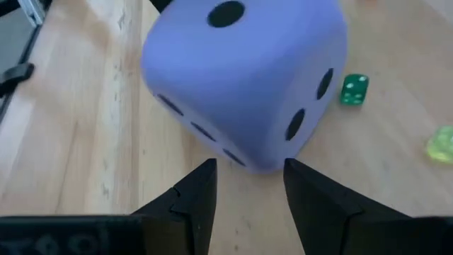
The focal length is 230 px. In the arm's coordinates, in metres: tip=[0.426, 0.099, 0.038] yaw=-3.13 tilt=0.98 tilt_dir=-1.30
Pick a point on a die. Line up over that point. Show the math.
Die: at (243, 84)
Going straight down, the gripper lands at: (250, 169)
Gap right in the image: about 0.010 m (measured parallel to the ground, though from here the point appears left of the landing spot)
Gap up in the image: about 0.013 m
Image right, in the arm's axes = (cos(yaw), sin(yaw)) = (cos(-3.13), sin(-3.13)) = (-1.000, -0.012)
Image up, in the arm's axes = (-sin(yaw), cos(yaw)) = (0.012, -1.000)
Move = gap right * image right + gap up * image up = 0.010 * (-1.000, -0.012) + 0.013 * (0.012, -1.000) = (-0.010, -0.013) m
Goal = tip + move = (0.426, 0.099) + (-0.010, -0.013) = (0.416, 0.086) m
Distance to move = sqrt((-0.010)^2 + (-0.013)^2) = 0.016 m
Already lined up (within 0.02 m)? 0.016 < 0.02, so yes
